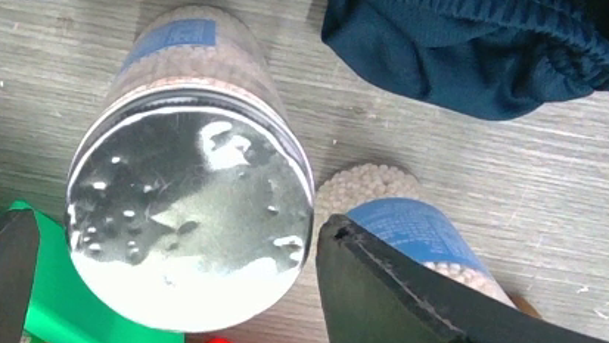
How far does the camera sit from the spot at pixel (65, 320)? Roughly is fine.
23 cm

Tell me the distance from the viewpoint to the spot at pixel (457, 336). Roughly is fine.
8 cm

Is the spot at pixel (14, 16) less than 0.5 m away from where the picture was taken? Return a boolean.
true

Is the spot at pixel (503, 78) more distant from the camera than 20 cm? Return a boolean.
true

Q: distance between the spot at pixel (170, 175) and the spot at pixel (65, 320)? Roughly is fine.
12 cm

